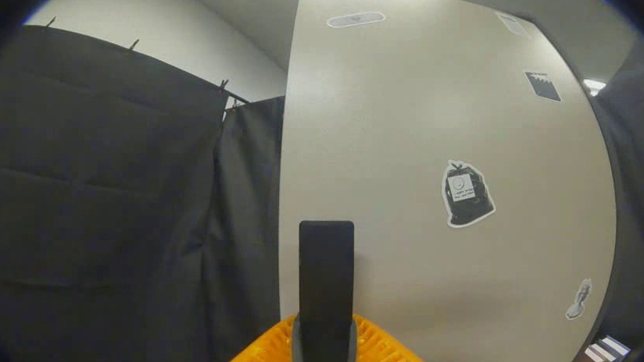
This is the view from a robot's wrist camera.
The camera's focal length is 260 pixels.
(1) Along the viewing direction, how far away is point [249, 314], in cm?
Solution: It's about 77.2 centimeters away.
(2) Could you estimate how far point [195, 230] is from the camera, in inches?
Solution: I'd estimate 34.3 inches.
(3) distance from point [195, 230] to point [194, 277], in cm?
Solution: About 20.9 centimeters, straight-line.
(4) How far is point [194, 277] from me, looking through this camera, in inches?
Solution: I'd estimate 32.4 inches.
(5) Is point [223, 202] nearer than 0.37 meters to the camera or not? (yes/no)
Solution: No
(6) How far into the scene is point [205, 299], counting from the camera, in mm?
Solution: Roughly 824 millimeters.
